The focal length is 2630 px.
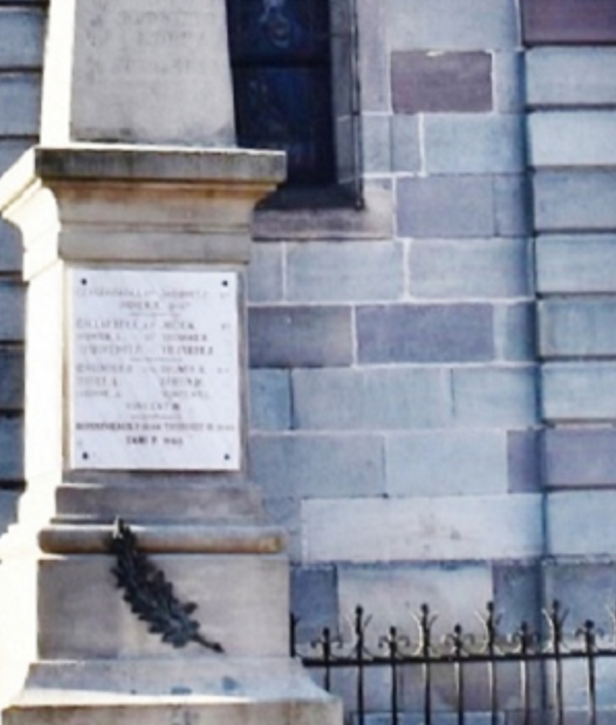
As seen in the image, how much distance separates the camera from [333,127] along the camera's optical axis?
15.0m

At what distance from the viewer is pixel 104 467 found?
10821 mm

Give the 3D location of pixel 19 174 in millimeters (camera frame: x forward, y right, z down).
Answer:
(11213, -1233, -804)

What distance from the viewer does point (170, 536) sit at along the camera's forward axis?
1070 centimetres

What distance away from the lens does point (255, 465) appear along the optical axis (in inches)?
566

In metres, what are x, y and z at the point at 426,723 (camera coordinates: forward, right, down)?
(12.18, 0.54, 1.66)

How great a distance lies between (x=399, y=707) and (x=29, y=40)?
4.08m

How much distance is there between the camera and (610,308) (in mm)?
14750

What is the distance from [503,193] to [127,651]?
5.19m

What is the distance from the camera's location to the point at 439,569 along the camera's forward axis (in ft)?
47.5

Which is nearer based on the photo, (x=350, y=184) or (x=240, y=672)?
(x=240, y=672)

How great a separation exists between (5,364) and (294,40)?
270 cm

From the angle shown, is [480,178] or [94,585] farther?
[480,178]

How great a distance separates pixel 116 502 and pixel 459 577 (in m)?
4.09

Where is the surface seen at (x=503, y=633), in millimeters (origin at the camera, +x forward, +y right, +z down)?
(14434, 1057, 1468)

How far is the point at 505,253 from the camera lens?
48.7 feet

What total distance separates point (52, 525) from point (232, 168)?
168 centimetres

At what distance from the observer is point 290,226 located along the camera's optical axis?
14.6 m

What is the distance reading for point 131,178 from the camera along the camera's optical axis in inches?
428

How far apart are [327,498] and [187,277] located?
12.2 feet

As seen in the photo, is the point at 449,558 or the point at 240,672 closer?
the point at 240,672
